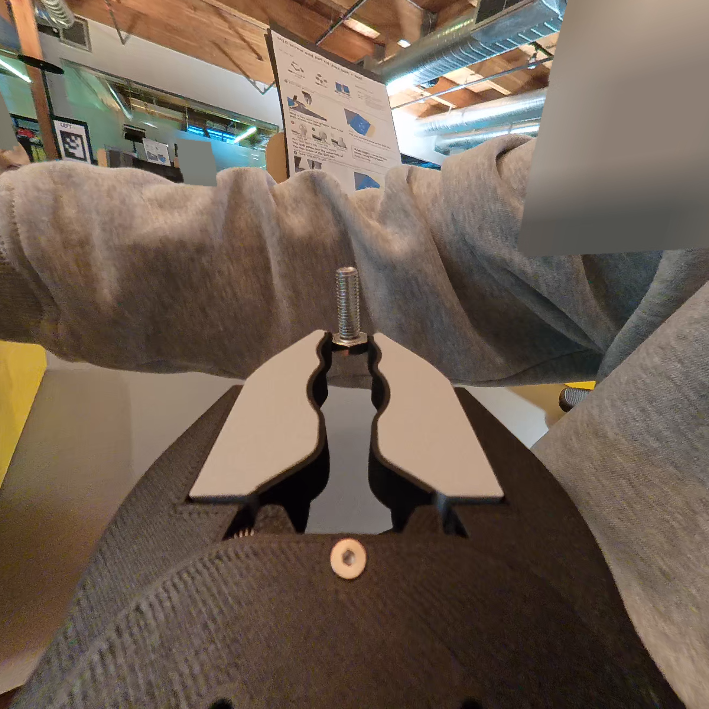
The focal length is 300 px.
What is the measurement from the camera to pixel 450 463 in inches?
2.75

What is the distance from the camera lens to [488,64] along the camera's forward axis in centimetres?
442.0

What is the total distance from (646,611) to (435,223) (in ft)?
0.637

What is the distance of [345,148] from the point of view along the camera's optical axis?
24.68 inches

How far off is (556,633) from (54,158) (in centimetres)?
615.7

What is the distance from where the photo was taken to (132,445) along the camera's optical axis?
267mm

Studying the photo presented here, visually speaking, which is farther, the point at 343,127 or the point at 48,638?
the point at 343,127

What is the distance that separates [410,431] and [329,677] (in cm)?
4.8

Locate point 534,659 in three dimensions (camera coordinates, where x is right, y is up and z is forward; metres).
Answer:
(0.024, -0.041, 0.040)

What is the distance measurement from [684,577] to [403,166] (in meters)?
0.259

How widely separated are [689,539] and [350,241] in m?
0.206

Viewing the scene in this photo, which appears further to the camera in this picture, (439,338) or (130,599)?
(439,338)

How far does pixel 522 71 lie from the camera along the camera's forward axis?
4.612 m

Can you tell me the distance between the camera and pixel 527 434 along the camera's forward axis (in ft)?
1.290

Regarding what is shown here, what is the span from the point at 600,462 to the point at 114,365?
0.869 feet

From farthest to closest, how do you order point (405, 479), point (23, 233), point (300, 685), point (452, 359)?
point (452, 359), point (23, 233), point (405, 479), point (300, 685)

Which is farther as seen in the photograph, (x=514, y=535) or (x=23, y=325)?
(x=23, y=325)

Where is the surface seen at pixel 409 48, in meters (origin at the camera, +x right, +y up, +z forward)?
(0.660, 3.659, 3.593)

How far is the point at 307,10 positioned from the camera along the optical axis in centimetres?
416.8

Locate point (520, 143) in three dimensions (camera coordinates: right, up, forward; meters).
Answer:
(0.081, 0.102, 0.146)

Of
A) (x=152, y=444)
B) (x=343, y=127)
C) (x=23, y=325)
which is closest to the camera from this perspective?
(x=23, y=325)

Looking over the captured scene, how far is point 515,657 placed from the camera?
0.131ft

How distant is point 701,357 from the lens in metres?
0.110
